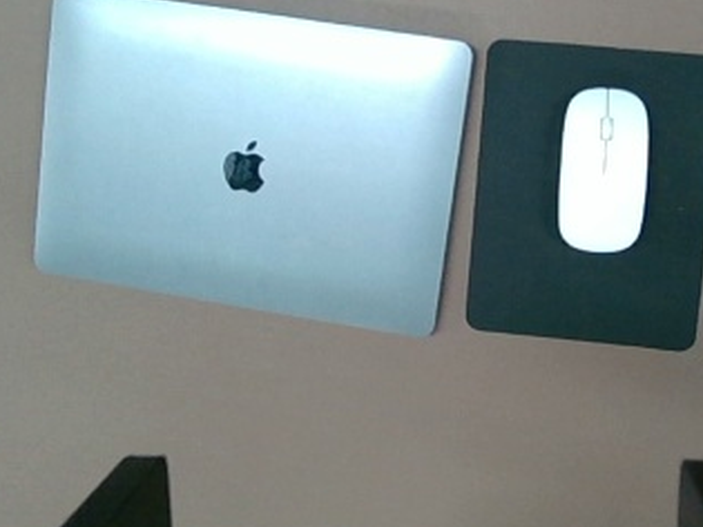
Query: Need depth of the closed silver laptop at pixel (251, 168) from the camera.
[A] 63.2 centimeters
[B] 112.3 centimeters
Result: [A] 63.2 centimeters
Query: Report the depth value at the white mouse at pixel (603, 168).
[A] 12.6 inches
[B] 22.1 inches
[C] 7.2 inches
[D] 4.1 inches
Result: [B] 22.1 inches
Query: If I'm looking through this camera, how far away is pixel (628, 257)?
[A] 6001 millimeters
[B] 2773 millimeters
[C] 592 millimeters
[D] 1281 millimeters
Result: [C] 592 millimeters
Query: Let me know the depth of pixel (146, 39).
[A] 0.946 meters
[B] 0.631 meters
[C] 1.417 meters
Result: [B] 0.631 meters
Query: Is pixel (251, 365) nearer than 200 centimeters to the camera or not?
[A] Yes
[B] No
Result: [A] Yes
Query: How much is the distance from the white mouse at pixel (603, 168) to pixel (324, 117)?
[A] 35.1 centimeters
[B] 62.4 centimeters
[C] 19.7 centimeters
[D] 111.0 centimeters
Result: [C] 19.7 centimeters
